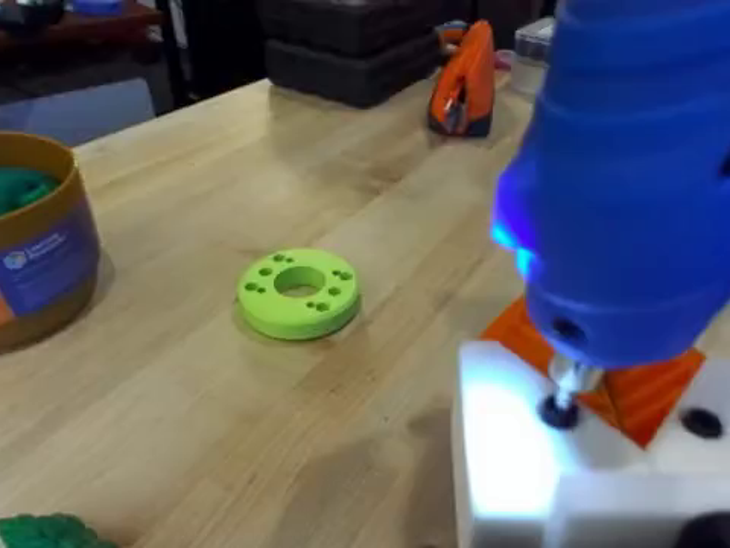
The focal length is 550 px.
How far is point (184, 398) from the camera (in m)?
0.35
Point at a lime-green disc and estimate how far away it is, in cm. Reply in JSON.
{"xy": [297, 289], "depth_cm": 43.2}
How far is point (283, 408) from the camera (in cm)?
34.7
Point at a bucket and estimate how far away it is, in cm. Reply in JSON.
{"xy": [23, 253], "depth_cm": 33.2}
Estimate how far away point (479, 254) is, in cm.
49.6
